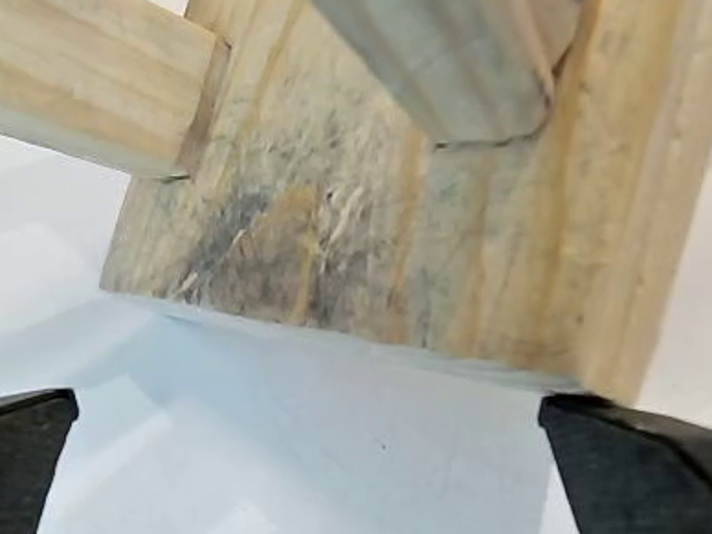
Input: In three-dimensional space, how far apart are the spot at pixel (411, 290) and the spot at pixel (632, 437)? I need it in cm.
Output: Around 3.4 cm.
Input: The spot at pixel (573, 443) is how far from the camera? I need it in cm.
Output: Around 7.8 cm.
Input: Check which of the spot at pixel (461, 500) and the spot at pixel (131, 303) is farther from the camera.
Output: The spot at pixel (131, 303).
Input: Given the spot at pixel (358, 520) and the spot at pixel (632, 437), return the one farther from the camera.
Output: The spot at pixel (358, 520).
